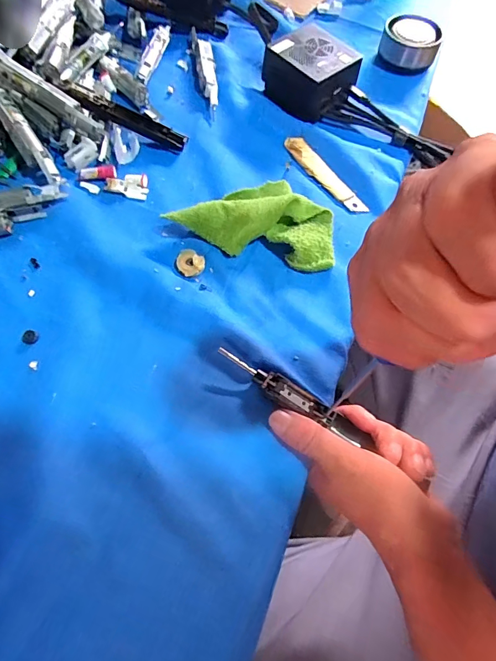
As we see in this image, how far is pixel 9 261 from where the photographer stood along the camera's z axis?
338 millimetres

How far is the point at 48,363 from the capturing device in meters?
0.30

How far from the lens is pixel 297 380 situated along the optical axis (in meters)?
0.30

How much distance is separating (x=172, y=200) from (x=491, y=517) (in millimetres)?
379

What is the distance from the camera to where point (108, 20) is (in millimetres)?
494

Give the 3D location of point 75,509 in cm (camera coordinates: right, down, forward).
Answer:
(-11.0, 11.4, 25.8)

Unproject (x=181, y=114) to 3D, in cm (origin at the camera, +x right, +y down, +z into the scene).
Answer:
(-7.0, -22.8, 42.8)

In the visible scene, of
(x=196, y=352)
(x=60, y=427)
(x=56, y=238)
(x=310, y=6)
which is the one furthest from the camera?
(x=310, y=6)

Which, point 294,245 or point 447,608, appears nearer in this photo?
point 447,608

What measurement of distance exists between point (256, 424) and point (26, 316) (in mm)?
197

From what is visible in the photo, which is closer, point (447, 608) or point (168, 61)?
point (447, 608)

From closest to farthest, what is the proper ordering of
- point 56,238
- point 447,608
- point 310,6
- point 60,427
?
point 447,608
point 60,427
point 56,238
point 310,6

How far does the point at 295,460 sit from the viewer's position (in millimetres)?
281

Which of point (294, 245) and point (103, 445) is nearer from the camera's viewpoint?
point (103, 445)

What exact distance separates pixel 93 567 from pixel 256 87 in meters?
0.48

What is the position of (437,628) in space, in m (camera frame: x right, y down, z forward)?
(0.102, 0.161, 0.219)

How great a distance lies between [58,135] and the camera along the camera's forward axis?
0.39 m

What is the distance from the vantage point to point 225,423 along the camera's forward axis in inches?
11.44

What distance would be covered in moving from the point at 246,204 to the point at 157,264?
0.300 ft

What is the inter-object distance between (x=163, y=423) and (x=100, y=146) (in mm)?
278

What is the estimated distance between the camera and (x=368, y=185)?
0.39 meters

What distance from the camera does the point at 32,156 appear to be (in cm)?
35.8

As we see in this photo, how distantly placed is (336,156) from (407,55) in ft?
0.57
